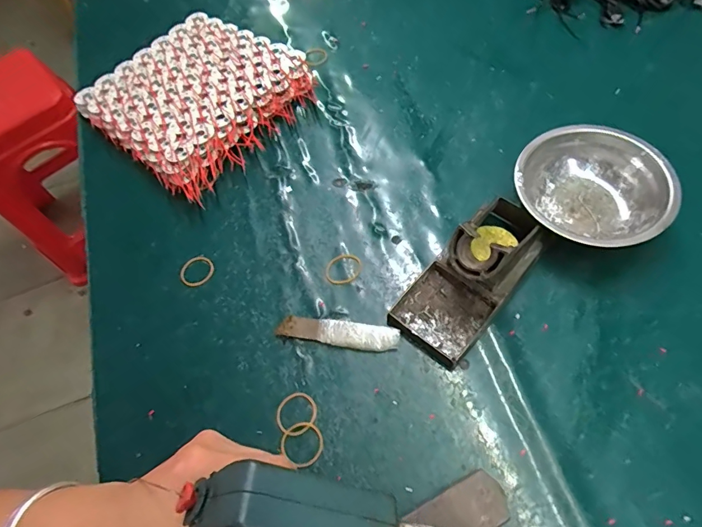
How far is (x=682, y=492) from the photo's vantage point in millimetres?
289

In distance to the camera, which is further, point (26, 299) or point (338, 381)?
point (26, 299)

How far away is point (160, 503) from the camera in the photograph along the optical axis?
8.42 inches

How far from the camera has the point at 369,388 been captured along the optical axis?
0.343m

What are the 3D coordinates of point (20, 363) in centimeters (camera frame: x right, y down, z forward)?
(-76.4, 23.1, 99.0)

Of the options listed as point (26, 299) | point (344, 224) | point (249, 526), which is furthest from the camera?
point (26, 299)

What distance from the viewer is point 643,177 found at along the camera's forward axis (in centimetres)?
38.2

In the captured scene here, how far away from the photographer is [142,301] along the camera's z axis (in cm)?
40.9

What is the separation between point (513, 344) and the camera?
349mm

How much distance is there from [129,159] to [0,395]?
0.885 m

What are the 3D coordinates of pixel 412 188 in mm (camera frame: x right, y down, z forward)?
(63, -76, 431)

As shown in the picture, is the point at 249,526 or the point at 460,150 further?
the point at 460,150

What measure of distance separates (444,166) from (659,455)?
0.302m

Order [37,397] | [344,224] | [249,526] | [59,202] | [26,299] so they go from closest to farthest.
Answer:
[249,526] < [344,224] < [37,397] < [26,299] < [59,202]

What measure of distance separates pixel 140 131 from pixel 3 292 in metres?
0.982

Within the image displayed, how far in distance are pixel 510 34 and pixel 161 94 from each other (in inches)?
17.10

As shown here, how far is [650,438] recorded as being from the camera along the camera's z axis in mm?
305

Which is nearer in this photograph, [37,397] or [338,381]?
[338,381]

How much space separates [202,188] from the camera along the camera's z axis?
452mm

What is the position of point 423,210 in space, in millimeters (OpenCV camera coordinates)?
(71, -52, 418)

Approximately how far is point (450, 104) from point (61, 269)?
115.3 centimetres

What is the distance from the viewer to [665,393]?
12.46 inches

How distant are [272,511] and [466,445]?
18.8 centimetres
